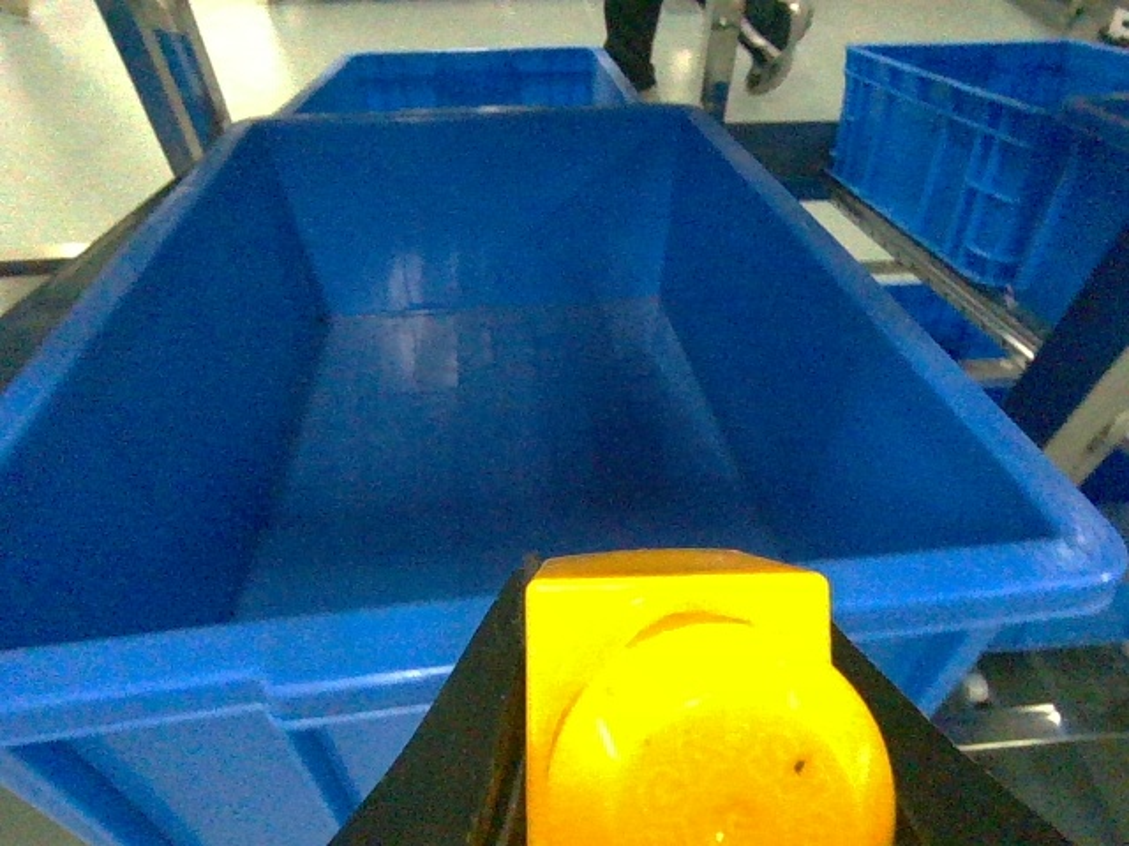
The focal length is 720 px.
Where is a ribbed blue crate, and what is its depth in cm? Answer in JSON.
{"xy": [955, 140], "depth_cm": 71.8}
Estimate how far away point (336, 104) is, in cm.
79.7
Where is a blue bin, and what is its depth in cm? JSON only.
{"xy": [551, 74], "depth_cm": 91.8}
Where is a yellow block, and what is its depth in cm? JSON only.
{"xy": [695, 721], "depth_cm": 6.1}
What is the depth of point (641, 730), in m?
0.061
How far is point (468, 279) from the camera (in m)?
0.631
